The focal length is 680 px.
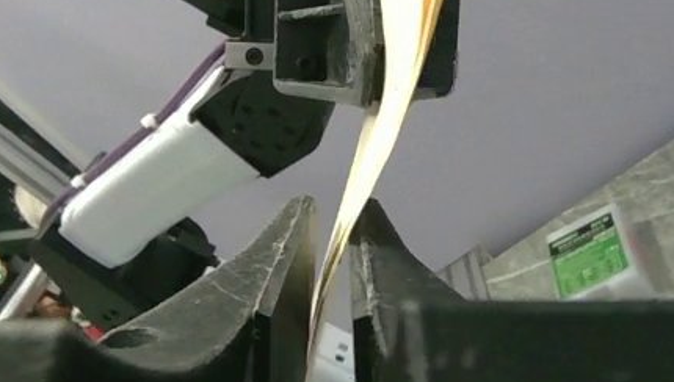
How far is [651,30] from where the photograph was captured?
0.718 metres

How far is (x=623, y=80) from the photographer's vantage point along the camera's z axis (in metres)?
0.750

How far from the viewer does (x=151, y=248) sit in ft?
1.704

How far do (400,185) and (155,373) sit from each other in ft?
2.613

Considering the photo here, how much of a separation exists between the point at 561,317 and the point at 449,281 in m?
0.867

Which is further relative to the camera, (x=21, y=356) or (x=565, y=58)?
(x=565, y=58)

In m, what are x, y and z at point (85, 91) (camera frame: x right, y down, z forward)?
(-0.298, -0.119, 0.807)

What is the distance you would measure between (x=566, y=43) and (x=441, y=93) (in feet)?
1.838

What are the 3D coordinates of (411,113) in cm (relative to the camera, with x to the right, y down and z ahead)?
(8.6, -9.0, 77.9)

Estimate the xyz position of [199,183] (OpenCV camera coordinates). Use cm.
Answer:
(-8.3, -0.5, 41.9)

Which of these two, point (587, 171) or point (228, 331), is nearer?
point (228, 331)

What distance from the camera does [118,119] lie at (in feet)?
2.708

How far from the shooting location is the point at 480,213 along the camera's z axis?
0.853 meters

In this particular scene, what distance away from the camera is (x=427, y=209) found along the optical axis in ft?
2.787

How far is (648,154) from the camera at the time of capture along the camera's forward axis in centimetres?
80.1

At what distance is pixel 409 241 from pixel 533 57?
283 mm

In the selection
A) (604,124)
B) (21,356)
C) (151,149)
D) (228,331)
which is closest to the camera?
(21,356)

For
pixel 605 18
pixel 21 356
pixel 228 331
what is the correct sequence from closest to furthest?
1. pixel 21 356
2. pixel 228 331
3. pixel 605 18

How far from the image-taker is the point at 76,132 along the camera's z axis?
0.836m

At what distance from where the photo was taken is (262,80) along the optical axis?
0.338 m

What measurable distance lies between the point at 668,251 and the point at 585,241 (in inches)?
3.12

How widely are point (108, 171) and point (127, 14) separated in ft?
1.170

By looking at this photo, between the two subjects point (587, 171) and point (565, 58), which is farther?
point (587, 171)
